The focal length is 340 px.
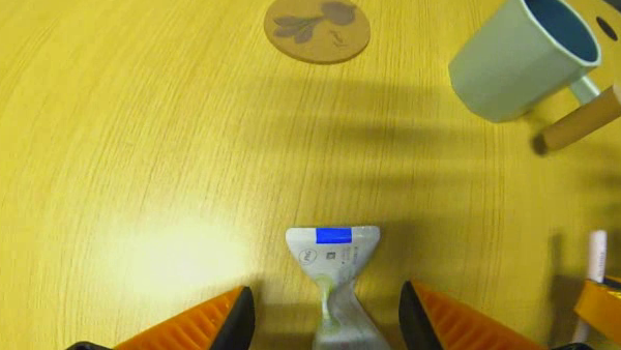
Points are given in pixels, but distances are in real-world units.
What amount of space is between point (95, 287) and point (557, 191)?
13.83 inches

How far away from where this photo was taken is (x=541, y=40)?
0.140 metres

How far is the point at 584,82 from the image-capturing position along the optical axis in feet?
0.486

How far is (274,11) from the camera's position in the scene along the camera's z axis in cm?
22.8

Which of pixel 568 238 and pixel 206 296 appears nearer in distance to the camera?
pixel 206 296

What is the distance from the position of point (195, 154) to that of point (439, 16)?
252mm

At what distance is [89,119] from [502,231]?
0.302 meters

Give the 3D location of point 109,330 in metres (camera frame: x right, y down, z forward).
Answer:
(-0.124, 0.109, 0.154)

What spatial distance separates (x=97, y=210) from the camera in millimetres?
173

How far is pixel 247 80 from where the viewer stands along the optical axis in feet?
0.694

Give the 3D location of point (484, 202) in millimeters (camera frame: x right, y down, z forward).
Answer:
(123, 23, 212)

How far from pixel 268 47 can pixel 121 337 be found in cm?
24.1

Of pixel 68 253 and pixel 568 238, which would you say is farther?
pixel 568 238

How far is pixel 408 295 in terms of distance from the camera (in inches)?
5.53

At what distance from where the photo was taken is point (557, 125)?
189 millimetres

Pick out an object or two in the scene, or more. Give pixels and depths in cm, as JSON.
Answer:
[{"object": "coaster", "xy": [317, 26], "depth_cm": 22.9}, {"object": "yellow wooden desktop", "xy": [84, 120], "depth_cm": 18.6}, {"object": "cup", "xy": [525, 53], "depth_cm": 15.7}, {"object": "crumpled white toothpaste tube", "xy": [345, 343], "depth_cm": 14.4}]

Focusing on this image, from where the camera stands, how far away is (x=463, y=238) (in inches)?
7.94

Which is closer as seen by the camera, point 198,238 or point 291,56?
point 198,238
